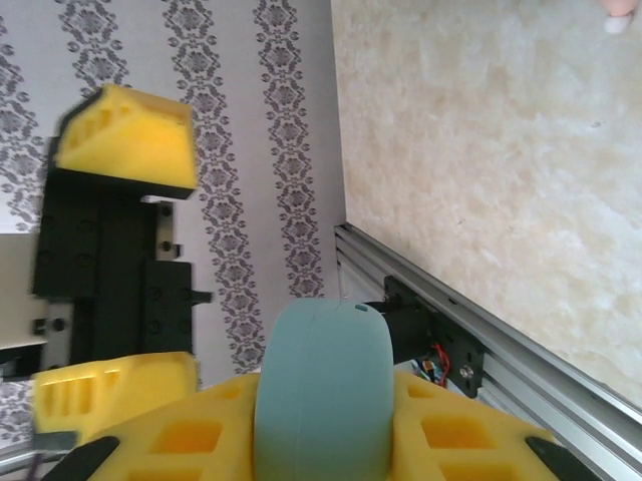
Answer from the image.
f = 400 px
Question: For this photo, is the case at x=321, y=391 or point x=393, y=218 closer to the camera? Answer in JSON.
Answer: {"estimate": "case at x=321, y=391"}

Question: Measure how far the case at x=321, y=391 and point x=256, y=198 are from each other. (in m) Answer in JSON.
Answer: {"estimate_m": 0.650}

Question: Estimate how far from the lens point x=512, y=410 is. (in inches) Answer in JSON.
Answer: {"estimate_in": 14.7}

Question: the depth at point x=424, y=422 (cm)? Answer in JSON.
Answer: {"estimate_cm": 7.0}

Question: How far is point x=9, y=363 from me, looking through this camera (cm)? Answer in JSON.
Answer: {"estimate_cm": 17.7}

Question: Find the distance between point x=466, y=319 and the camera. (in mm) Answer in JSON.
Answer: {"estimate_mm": 415}

